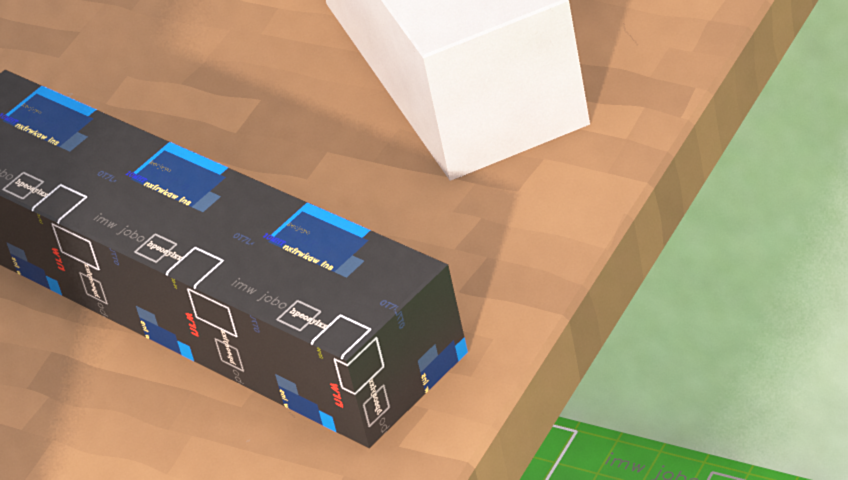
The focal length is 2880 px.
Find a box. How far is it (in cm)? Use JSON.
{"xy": [221, 265], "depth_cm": 85.9}
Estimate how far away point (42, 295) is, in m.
0.92
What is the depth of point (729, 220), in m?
1.93
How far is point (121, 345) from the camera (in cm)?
89.7
